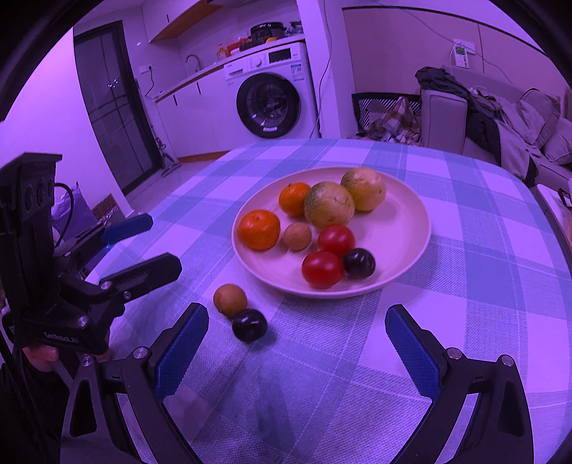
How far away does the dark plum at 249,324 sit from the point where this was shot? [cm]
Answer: 15
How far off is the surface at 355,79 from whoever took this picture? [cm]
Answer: 137
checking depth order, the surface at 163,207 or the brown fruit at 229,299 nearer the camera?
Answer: brown fruit at 229,299
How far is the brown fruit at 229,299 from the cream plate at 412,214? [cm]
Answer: 20
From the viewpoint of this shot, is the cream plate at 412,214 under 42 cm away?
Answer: Yes
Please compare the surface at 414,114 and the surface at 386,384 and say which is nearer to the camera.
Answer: surface at 386,384
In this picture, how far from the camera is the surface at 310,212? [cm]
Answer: 21
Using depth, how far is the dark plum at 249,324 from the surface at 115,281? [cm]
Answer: 10
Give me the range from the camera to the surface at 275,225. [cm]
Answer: 22
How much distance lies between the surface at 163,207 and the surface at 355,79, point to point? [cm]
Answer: 180
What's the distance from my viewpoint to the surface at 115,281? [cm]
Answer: 10
